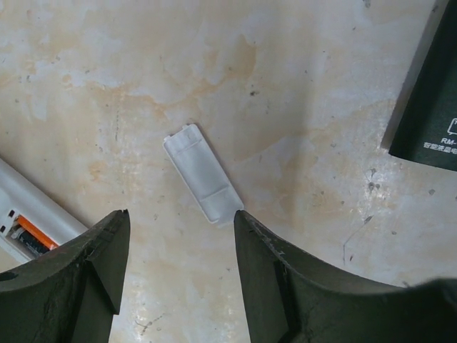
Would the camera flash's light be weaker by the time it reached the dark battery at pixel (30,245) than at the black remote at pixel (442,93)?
yes

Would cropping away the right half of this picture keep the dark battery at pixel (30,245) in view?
yes

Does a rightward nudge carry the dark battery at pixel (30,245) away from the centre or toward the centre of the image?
toward the centre

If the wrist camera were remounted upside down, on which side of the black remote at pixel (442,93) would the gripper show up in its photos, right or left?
right

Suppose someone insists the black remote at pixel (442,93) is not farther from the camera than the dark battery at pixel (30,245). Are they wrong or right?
right

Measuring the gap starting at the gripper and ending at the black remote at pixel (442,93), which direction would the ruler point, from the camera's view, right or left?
right

